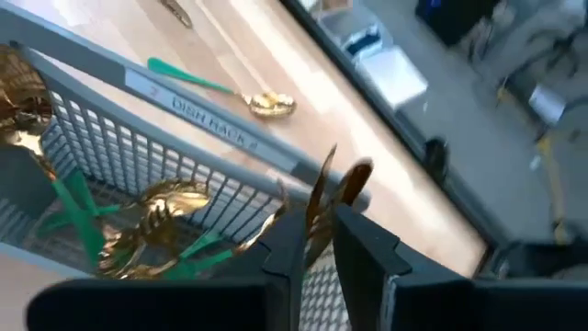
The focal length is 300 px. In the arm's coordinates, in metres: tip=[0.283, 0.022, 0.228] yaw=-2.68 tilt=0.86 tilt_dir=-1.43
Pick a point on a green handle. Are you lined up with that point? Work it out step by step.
Green handle: at (205, 83)
Spot straight below the gripper: (223, 274)
Error right in the image ≈ -0.050 m
Error up in the image ≈ 0.244 m
Image right, in the arm's axes = (cos(yaw), sin(yaw)) = (cos(-2.68), sin(-2.68)) = (-0.895, -0.445)
Image up, in the arm's axes = (-sin(yaw), cos(yaw)) = (0.445, -0.895)
Move = error right × image right + error up × image up = -0.050 × (-0.895, -0.445) + 0.244 × (0.445, -0.895) = (0.153, -0.196) m
New position = tip + move = (0.283, 0.022) + (0.153, -0.196) = (0.436, -0.174) m
Distance to move = √(0.153² + (-0.196)²) = 0.249 m
Lined up (within 0.02 m)? 0.249 ≥ 0.02, so no
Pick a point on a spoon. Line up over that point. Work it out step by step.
Spoon: at (270, 105)
Spot straight below the gripper: (223, 274)
Error right in the image ≈ 0.044 m
Error up in the image ≈ 0.230 m
Image right, in the arm's axes = (cos(yaw), sin(yaw)) = (cos(-2.68), sin(-2.68)) = (-0.895, -0.445)
Image up, in the arm's axes = (-sin(yaw), cos(yaw)) = (0.445, -0.895)
Move = error right × image right + error up × image up = 0.044 × (-0.895, -0.445) + 0.230 × (0.445, -0.895) = (0.063, -0.225) m
New position = tip + move = (0.283, 0.022) + (0.063, -0.225) = (0.346, -0.203) m
Distance to move = √(0.063² + (-0.225)²) = 0.234 m
Lined up before moving (within 0.02 m)? 0.234 ≥ 0.02, so no
